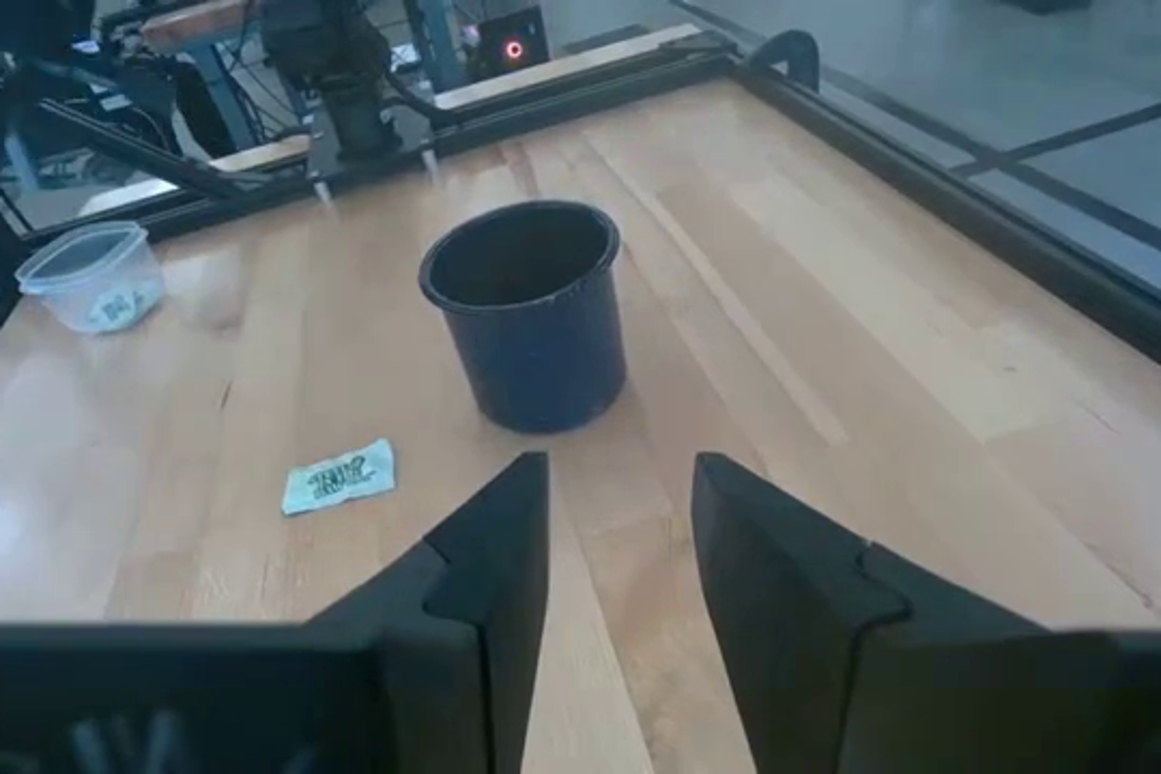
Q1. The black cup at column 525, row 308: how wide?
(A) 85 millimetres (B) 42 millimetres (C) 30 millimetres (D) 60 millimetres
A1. A

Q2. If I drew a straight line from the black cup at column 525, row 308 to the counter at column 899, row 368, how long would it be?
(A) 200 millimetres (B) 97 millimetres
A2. A

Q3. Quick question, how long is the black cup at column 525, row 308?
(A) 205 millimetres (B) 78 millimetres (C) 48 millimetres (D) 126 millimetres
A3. D

